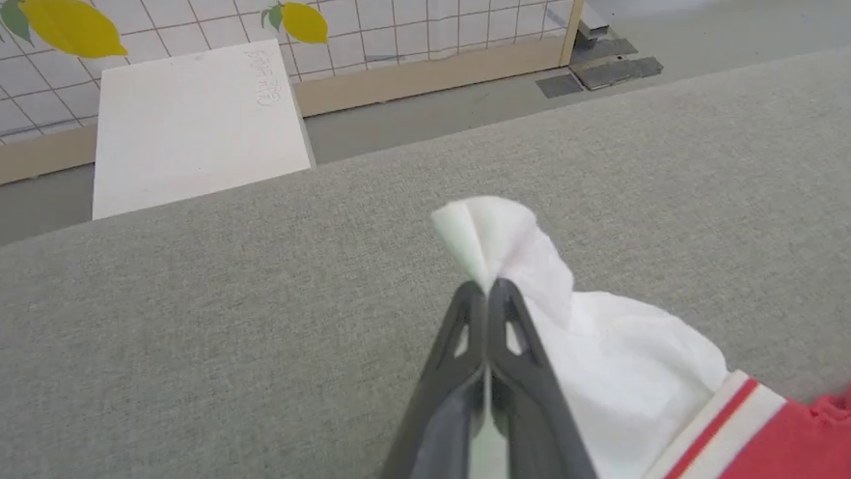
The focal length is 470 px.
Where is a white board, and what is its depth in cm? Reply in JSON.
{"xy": [191, 125], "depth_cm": 54.8}
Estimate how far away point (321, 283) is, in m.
0.199
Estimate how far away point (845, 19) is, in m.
1.036
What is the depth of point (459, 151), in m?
0.253
